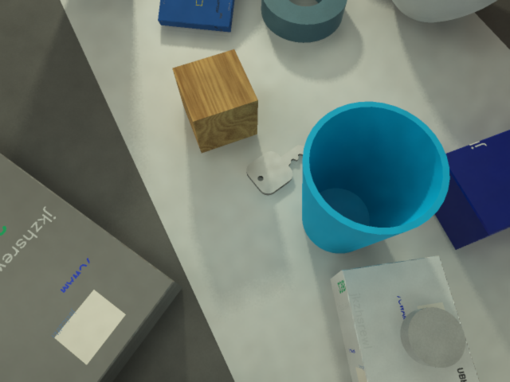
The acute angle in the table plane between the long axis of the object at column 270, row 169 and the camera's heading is 52°.
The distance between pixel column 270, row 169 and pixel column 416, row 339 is 13 centimetres.
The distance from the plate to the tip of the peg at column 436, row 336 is 1 centimetre.
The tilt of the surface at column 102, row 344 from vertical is 90°.
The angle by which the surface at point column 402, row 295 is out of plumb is 90°.
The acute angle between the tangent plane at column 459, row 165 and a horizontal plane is 0°.
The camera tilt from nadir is 21°.
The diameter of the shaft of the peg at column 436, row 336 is 3 centimetres.
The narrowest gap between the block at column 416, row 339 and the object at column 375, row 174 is 1 centimetre.
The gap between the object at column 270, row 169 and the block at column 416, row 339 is 7 centimetres.
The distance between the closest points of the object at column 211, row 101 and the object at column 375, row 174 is 5 centimetres.
